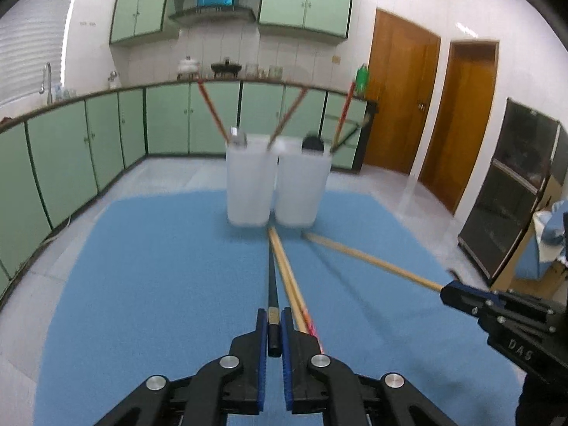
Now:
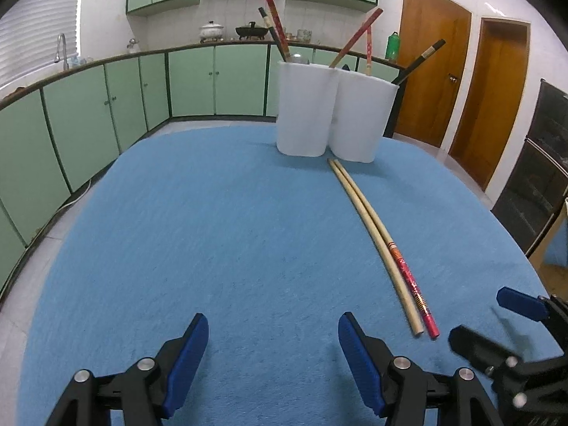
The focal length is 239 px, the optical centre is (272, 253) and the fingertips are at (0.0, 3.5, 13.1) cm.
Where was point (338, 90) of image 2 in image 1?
[276, 168]
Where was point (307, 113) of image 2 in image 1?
[250, 190]
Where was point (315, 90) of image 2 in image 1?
[255, 171]
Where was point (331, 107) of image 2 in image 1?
[271, 182]
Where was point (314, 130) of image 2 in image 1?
[258, 201]
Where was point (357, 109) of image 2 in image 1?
[295, 181]
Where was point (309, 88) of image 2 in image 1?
[250, 170]
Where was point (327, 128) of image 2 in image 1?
[269, 198]
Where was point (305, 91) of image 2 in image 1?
[246, 173]
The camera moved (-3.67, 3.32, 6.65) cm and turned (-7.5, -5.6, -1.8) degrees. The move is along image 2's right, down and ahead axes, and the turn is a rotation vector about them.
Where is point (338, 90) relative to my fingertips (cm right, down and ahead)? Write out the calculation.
In image 1: (276, 168)
Lens distortion: too large to triangulate
Depth by eye ≈ 22.0 cm
Right of the camera ≈ 7.5 cm
Down from the camera ≈ -18.7 cm
From the fingertips = (right, down, depth) - fingertips = (7.5, -18.7, 22.0) - (0.0, 3.5, 13.1) = (7.5, -22.2, 8.9) cm
Between the fingers? no
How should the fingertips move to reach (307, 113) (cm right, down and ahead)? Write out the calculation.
In image 1: (250, 190)
Lens distortion: too large to triangulate
Depth by eye ≈ 23.9 cm
Right of the camera ≈ 4.0 cm
Down from the camera ≈ -16.1 cm
From the fingertips = (right, down, depth) - fingertips = (4.0, -16.1, 23.9) - (0.0, 3.5, 13.1) = (4.0, -19.6, 10.8) cm
Between the fingers? no
